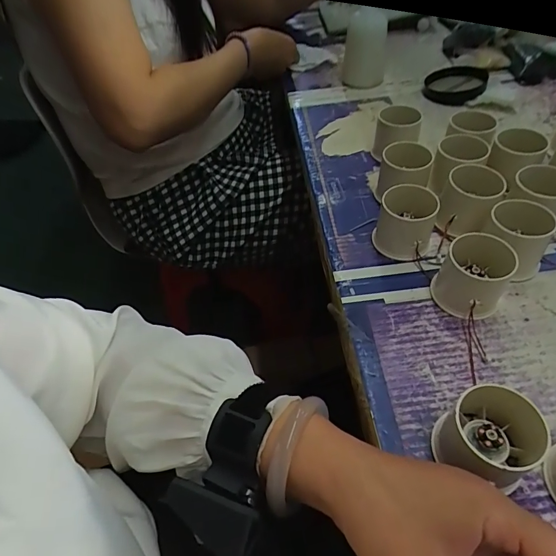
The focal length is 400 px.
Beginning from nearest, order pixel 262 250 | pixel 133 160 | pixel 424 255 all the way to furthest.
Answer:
pixel 424 255
pixel 133 160
pixel 262 250

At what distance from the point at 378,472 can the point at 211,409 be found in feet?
0.352

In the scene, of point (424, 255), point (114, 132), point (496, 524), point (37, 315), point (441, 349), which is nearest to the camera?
point (496, 524)

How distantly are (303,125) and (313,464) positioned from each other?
464 mm

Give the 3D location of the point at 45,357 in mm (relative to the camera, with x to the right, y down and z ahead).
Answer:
(-146, 50, 250)

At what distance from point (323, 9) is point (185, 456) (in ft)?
2.926

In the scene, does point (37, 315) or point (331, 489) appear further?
point (37, 315)

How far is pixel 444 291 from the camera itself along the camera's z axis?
0.343 meters

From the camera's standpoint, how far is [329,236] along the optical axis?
411 millimetres

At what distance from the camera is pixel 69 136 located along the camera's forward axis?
60.1 cm

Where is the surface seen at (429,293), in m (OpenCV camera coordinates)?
(0.135, 0.014, 0.354)

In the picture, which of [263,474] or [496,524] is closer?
[496,524]

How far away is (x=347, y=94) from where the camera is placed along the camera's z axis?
2.004ft

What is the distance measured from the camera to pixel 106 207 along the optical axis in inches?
27.34

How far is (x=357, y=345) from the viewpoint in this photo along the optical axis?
0.325 m

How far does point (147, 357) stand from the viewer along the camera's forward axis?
27.8 cm

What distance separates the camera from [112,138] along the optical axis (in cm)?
51.3

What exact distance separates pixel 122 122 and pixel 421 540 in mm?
479

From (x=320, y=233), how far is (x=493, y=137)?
21.8 centimetres

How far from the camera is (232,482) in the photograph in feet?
0.785

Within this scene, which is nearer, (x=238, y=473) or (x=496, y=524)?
(x=496, y=524)

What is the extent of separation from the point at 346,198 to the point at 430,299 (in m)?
0.158

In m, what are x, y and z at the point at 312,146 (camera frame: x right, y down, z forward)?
(0.045, -0.168, 0.512)
